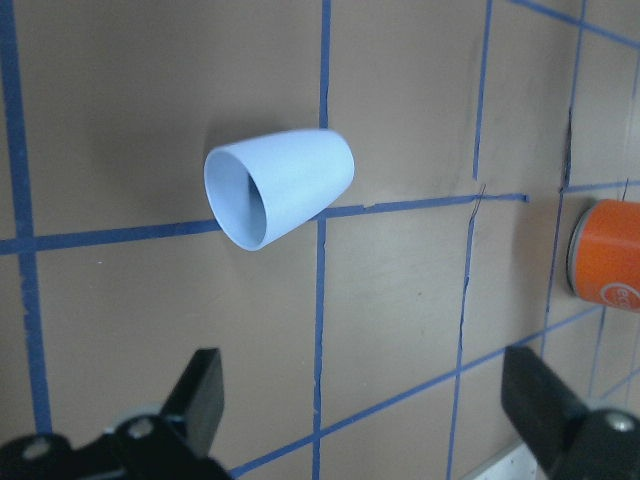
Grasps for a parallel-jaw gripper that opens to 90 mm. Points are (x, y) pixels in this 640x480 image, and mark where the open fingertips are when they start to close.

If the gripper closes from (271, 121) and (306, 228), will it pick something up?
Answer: Yes

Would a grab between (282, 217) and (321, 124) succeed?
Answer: No

